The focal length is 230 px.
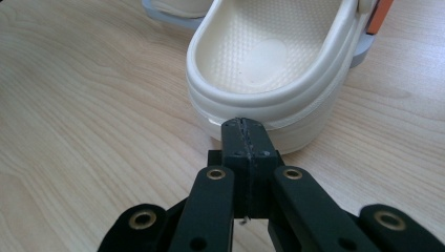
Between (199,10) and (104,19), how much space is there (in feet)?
0.466

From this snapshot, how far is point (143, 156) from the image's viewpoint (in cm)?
17.1

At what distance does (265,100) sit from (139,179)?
0.115 meters

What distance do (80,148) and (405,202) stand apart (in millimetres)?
227

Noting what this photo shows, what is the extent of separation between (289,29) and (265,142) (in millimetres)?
93

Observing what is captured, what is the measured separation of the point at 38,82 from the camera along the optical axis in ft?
0.795

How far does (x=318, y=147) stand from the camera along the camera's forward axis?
0.148 metres

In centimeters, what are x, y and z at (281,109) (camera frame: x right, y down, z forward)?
(2.5, -0.7, 9.4)

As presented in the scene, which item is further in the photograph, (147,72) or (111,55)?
(111,55)

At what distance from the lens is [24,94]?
0.776 feet

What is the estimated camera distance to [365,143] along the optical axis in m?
0.143

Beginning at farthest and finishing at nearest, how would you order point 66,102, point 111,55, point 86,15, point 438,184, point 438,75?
1. point 86,15
2. point 111,55
3. point 66,102
4. point 438,75
5. point 438,184

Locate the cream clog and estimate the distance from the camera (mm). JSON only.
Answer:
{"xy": [272, 67], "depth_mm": 135}

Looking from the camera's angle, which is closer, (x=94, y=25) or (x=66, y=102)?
(x=66, y=102)

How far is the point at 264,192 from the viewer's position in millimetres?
77

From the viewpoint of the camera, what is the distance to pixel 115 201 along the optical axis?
0.517 ft

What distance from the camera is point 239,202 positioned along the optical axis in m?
0.078

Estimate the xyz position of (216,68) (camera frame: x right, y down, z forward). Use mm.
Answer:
(-3, -32, 130)
